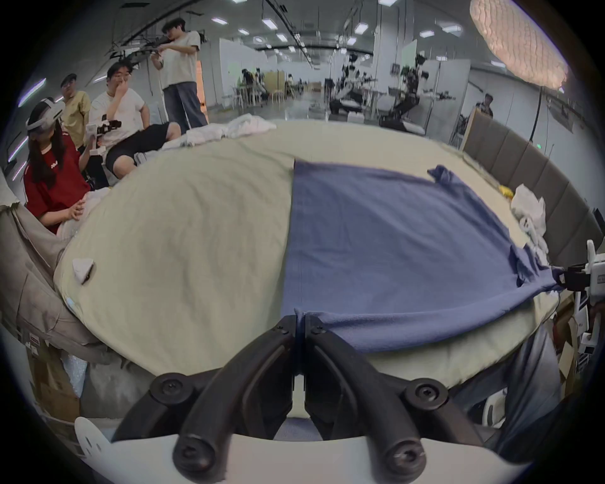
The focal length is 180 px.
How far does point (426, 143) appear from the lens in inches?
28.47

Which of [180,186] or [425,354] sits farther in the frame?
[180,186]

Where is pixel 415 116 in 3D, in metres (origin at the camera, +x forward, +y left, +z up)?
(2.685, -2.408, 2.701)

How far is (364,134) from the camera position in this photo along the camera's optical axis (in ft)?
2.202

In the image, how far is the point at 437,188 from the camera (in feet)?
1.320

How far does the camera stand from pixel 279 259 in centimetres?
24.4

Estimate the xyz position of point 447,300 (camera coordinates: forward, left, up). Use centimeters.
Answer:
(19.8, -21.5, -8.5)

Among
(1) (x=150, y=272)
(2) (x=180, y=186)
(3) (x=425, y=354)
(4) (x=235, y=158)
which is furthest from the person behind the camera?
(4) (x=235, y=158)

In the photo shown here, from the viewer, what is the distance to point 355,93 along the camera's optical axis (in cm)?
291.9

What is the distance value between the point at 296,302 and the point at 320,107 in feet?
16.389

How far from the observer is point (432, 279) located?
22.2 centimetres

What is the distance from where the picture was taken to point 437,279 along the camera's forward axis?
0.222 metres

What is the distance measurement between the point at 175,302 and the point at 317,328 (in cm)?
21.2

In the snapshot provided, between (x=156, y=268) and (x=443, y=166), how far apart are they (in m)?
0.783

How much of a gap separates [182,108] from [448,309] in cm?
237.4

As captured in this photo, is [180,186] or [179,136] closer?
[180,186]

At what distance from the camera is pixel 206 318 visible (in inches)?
7.30

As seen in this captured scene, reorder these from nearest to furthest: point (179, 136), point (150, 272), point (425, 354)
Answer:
1. point (425, 354)
2. point (150, 272)
3. point (179, 136)

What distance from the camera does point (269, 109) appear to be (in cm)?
370.8

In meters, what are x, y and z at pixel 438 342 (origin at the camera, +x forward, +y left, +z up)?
(0.163, -0.176, -0.130)

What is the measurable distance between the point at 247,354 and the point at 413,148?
893mm

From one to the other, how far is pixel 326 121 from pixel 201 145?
0.648m

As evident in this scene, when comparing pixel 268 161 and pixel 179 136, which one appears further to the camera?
pixel 179 136
